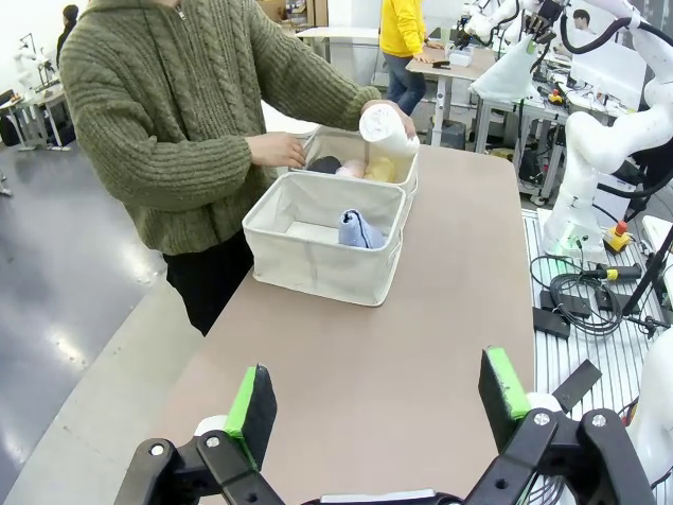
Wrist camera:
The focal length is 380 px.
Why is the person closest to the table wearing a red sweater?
The sweater is green, not red.
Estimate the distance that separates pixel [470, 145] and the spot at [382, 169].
262 cm
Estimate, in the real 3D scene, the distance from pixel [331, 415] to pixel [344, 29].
It comes to 395 cm.
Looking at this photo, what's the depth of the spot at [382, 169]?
93 cm from the camera.
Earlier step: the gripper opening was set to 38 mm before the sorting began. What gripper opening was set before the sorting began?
The gripper opening was set to 38 mm.
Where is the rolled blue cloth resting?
It is inside the nearer white fabric bin on the table.
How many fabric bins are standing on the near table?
There are two fabric bins on the near table.
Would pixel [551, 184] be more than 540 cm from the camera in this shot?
no
